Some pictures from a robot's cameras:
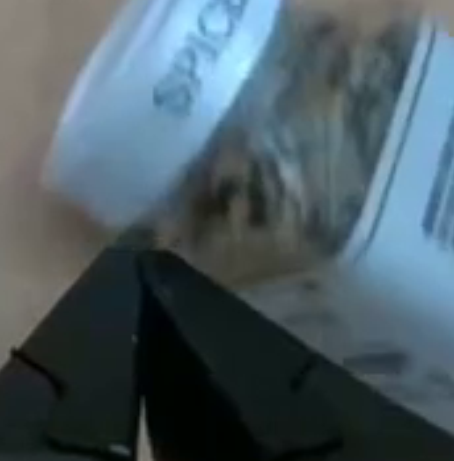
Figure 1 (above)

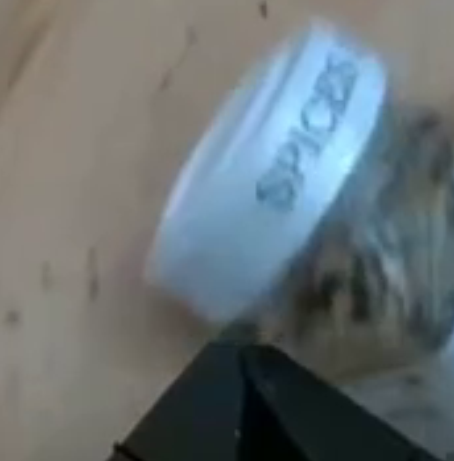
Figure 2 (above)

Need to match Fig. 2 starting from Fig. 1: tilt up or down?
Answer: Up.
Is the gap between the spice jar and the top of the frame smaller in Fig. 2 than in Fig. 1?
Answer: No.
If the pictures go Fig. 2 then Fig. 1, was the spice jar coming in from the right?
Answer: Yes.
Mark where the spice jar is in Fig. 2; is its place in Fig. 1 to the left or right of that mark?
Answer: Left.
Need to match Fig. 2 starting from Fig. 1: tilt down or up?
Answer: Up.
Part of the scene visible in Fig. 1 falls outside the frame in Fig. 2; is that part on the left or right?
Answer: Right.
